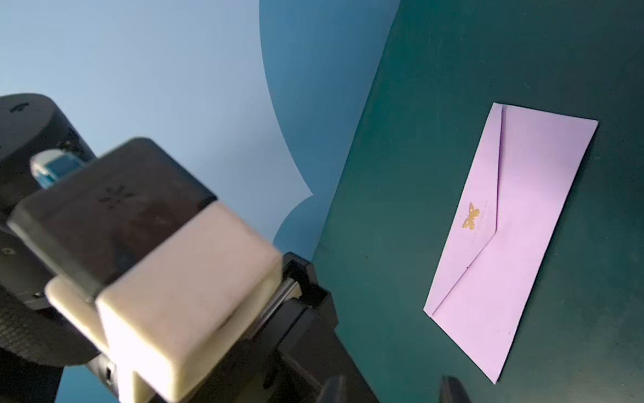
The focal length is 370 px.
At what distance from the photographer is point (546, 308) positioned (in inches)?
10.68

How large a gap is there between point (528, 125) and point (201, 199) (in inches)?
12.57

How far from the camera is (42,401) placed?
0.19 metres

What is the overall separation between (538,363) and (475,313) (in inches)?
2.79

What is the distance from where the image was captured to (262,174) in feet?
2.04

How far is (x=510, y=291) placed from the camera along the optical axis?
0.30m

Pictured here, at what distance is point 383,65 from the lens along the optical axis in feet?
1.90

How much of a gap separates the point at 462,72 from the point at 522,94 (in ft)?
0.32

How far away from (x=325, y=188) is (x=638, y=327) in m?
0.50

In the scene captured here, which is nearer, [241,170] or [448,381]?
[448,381]

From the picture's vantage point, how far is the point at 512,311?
29.7cm

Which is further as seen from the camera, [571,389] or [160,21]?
[160,21]

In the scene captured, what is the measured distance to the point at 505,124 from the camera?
336mm

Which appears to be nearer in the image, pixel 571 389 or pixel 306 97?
pixel 571 389

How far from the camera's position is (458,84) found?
409 mm

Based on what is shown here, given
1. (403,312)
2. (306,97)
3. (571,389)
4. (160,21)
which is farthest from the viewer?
(306,97)

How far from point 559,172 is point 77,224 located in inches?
12.42

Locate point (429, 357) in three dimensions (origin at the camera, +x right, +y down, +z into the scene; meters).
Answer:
(0.115, 0.153, 0.378)

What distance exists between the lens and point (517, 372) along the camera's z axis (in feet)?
0.93

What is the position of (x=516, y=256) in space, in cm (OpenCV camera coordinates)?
(17.3, 4.5, 30.2)

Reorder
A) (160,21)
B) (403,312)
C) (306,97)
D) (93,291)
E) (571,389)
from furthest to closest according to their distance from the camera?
1. (306,97)
2. (160,21)
3. (403,312)
4. (571,389)
5. (93,291)

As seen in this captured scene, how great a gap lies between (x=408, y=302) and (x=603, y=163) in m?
0.25

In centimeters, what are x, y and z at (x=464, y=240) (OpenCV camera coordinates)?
(14.8, 3.7, 36.1)
